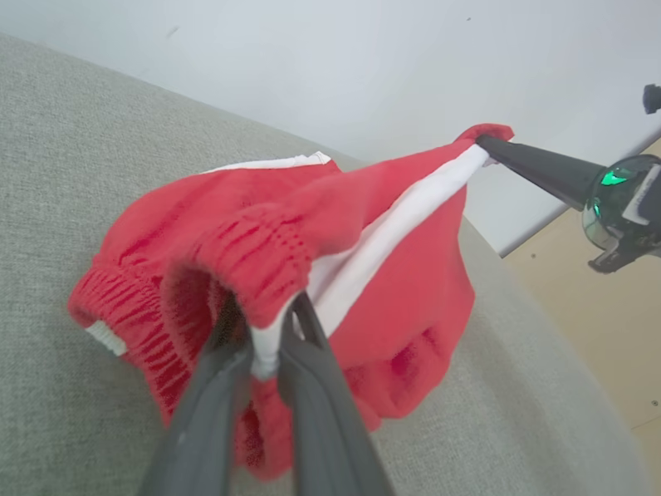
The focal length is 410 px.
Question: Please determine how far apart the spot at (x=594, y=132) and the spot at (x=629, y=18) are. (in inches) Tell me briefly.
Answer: About 11.8 in apart.

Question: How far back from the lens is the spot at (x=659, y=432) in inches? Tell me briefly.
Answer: Close to 45.5 in.

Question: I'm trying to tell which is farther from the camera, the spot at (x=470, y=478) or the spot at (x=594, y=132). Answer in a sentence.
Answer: The spot at (x=594, y=132) sits farther back.

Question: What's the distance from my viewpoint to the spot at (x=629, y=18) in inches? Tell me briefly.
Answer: 32.6 in from the camera.

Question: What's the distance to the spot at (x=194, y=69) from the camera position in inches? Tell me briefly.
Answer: Estimated at 19.3 in.

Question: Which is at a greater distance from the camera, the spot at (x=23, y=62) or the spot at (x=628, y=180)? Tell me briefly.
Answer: The spot at (x=628, y=180), I'd say.

